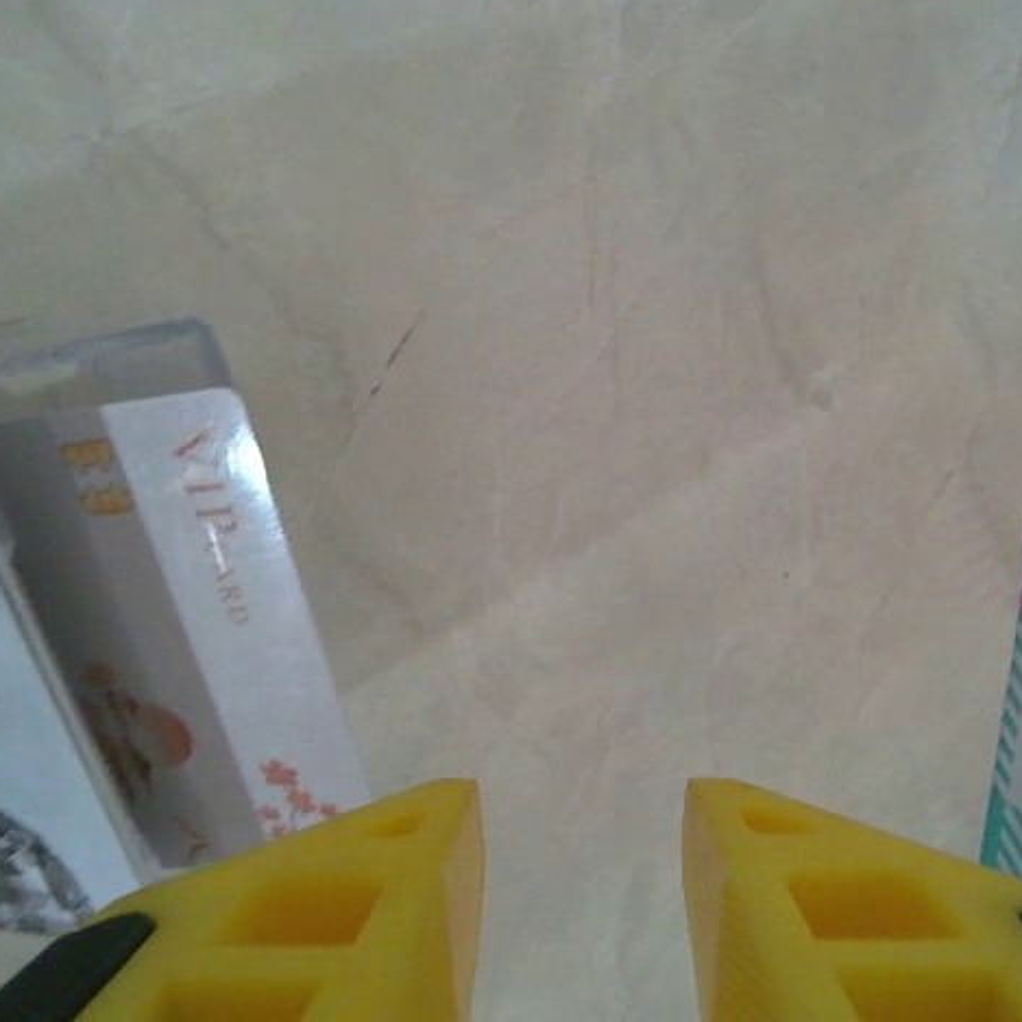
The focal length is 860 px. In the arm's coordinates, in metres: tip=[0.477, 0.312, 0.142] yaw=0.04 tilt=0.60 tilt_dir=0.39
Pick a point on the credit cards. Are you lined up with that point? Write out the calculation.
Credit cards: at (212, 609)
Going straight down, the gripper lands at: (287, 543)
Offset right in the image ~ -0.026 m
Offset up in the image ~ 0.009 m (measured parallel to the ground, though from here the point appears below the landing spot)
Image right, in the arm's axes = (cos(yaw), sin(yaw)) = (cos(0.04), sin(0.04)) = (0.999, 0.040)
Image up, in the arm's axes = (-sin(yaw), cos(yaw)) = (-0.040, 0.999)
Move = offset right * image right + offset up * image up = -0.026 * (0.999, 0.040) + 0.009 * (-0.040, 0.999) = (-0.026, 0.008) m
Goal = tip + move = (0.477, 0.312) + (-0.026, 0.008) = (0.451, 0.320) m
Distance to move = sqrt((-0.026)**2 + 0.008**2) = 0.027 m
Lined up (within 0.02 m)? 0.027 >= 0.02, so no
